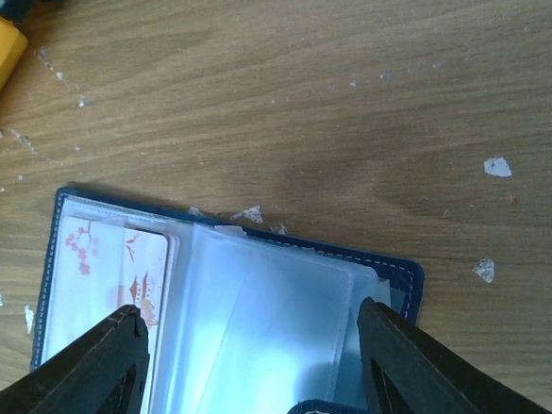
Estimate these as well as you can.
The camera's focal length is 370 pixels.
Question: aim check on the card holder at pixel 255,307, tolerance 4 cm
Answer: yes

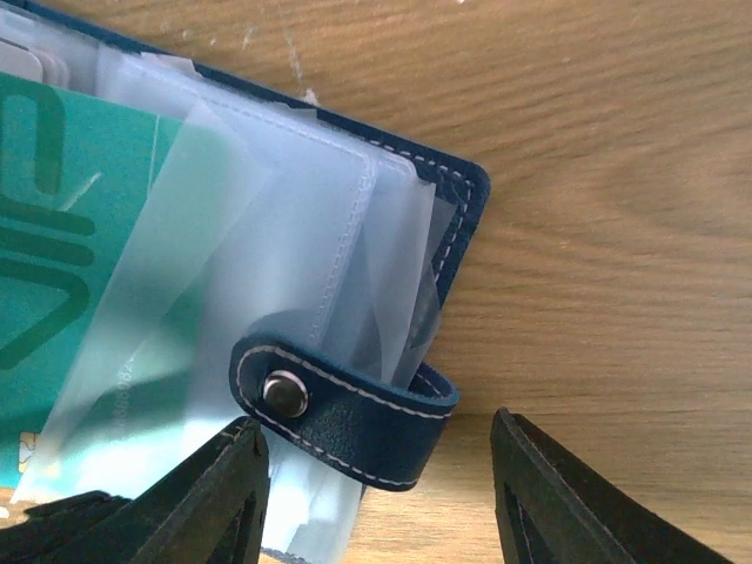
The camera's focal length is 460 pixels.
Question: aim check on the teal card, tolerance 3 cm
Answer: no

